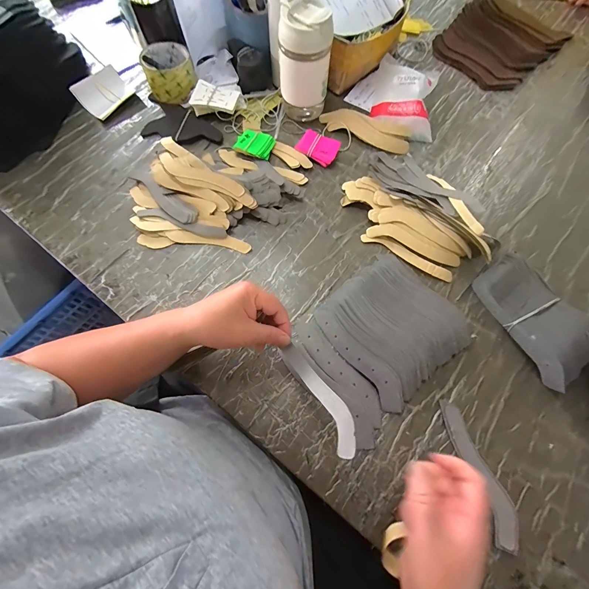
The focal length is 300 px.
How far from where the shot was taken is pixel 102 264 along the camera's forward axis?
45.6 centimetres

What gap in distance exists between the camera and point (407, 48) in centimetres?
62.3

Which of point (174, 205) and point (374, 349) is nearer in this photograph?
point (374, 349)

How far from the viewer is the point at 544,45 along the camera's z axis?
1.958 ft

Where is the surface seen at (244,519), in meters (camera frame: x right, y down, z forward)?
(-0.042, 0.188, 0.248)

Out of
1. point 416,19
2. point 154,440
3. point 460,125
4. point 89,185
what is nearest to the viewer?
point 154,440

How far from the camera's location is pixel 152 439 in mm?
254

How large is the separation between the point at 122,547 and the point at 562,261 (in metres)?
0.627

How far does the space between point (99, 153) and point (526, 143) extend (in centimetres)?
77.7

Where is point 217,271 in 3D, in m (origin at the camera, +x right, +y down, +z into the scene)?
(-0.118, -0.036, 0.450)

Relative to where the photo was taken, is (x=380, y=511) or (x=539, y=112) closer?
(x=380, y=511)

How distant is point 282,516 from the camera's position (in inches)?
12.90

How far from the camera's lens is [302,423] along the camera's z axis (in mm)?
374

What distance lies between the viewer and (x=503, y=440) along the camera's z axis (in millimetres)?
370

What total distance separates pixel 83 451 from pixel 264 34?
2.172ft

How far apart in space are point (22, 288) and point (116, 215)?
413 millimetres

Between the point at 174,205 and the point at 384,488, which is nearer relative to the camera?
the point at 384,488

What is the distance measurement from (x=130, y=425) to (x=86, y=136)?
0.552 meters

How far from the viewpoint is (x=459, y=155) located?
1.742ft

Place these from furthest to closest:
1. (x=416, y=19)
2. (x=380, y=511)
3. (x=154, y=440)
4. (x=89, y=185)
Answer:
(x=416, y=19) → (x=89, y=185) → (x=380, y=511) → (x=154, y=440)

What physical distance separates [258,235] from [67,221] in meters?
0.313

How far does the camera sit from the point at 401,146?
53.2 cm

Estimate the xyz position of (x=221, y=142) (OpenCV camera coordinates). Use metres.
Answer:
(-0.134, -0.279, 0.543)
